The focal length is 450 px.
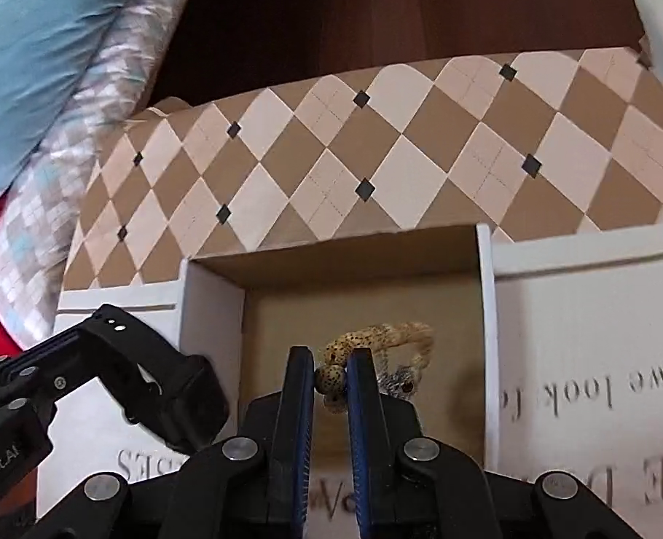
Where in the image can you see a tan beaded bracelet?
(391, 338)

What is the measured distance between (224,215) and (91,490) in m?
0.315

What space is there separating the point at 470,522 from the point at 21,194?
0.576 m

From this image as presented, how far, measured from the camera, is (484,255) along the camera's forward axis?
0.682 feet

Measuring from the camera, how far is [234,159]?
1.242 ft

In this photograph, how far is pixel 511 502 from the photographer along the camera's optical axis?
68 mm

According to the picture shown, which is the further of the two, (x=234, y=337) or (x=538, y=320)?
(x=234, y=337)

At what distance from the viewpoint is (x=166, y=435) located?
0.562ft

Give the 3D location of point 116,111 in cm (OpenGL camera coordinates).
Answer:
(-28.8, 20.9, -52.6)

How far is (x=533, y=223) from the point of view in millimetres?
272

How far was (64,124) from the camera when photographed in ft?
1.607

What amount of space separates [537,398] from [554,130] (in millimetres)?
185

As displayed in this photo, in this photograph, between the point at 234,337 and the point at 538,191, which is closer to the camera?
the point at 538,191

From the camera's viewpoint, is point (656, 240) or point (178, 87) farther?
point (178, 87)

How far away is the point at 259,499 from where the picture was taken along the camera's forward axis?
7.1cm

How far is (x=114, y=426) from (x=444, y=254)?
1.006 ft

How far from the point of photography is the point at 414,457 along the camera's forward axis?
0.078 m

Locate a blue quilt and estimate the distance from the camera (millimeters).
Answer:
(41, 6), 416 millimeters

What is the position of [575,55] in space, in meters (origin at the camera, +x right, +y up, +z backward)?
(0.196, 0.168, -0.290)
